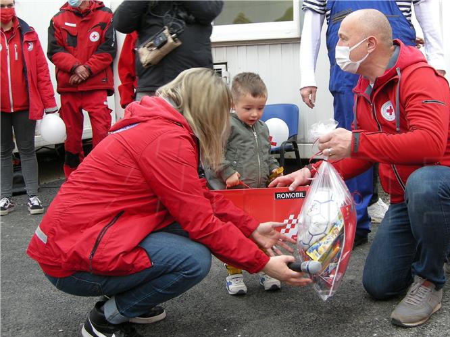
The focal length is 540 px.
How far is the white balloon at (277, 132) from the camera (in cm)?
478.5
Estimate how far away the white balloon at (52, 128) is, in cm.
534.8
